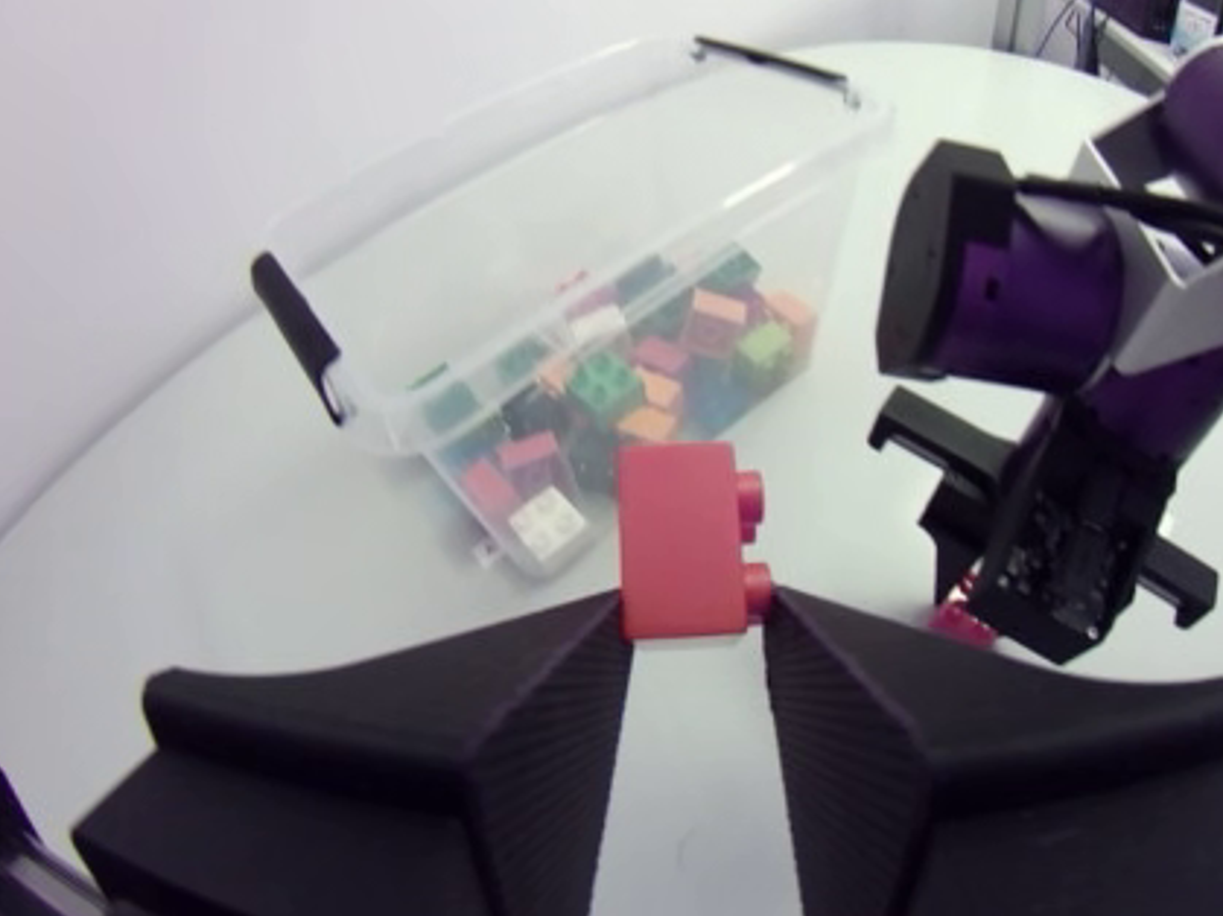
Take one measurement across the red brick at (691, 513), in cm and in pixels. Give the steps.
Physical size ≈ 3.3 cm
Edges: (688, 444), (698, 637)
Size in pixels = √((698 - 688)² + (637 - 444)²) = 193 px
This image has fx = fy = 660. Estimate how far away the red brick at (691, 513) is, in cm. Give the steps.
Depth = focal length × physical size / size in pixels = 660 × 3.3 / 193 = 11.3 cm
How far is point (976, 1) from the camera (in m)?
1.072
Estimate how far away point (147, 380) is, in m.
0.461
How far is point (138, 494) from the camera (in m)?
0.390
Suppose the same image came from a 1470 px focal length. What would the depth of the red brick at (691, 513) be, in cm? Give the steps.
Depth = focal length × physical size / size in pixels = 1470 × 3.3 / 193 = 25.1 cm
